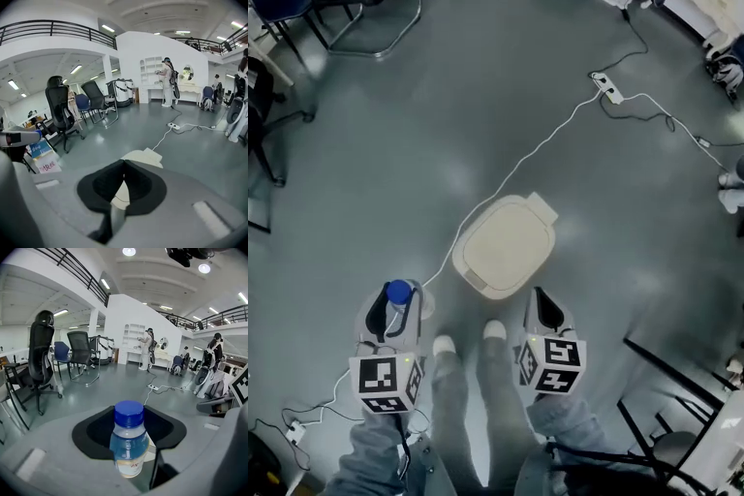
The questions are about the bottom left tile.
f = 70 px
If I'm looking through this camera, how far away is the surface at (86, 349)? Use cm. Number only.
121
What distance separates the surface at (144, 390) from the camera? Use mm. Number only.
1433
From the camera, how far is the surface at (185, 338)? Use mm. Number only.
4662
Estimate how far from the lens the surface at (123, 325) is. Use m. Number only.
3.21
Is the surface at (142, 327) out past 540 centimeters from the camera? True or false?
false
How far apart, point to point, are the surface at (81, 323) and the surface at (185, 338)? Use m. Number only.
8.89
